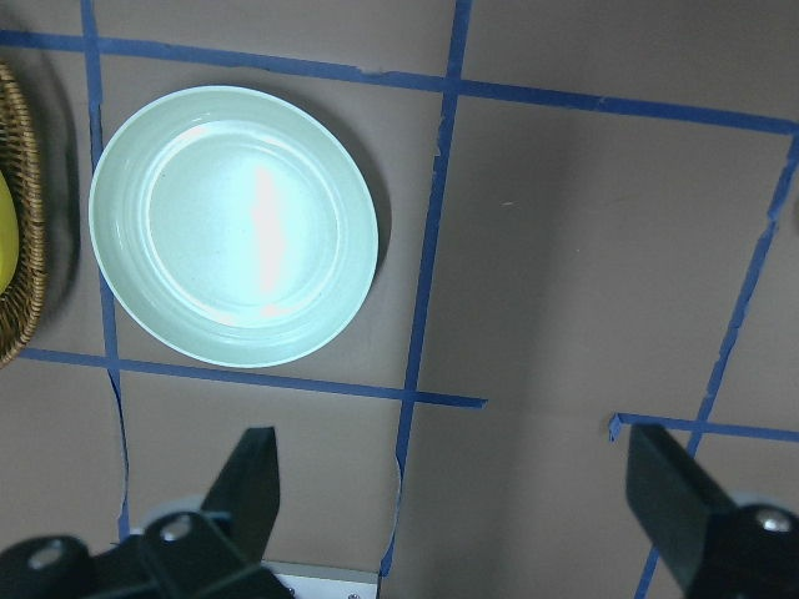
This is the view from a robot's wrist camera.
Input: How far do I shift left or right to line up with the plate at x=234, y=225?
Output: Left: 14.1 cm
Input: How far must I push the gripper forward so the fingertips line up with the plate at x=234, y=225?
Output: 26.3 cm
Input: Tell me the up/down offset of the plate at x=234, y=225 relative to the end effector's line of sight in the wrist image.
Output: Up: 3.6 cm
